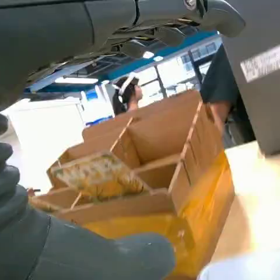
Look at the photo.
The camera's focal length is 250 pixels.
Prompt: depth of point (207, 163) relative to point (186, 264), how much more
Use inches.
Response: 2.8 inches.

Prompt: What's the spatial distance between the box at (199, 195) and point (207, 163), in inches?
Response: 1.8 inches.

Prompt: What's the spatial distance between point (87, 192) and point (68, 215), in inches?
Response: 1.5 inches.

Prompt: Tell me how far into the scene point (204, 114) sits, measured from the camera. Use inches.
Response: 10.4 inches.

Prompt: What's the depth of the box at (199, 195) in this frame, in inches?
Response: 8.0 inches.

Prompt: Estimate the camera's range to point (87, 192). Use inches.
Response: 7.8 inches.

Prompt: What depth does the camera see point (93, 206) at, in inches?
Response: 8.0 inches.

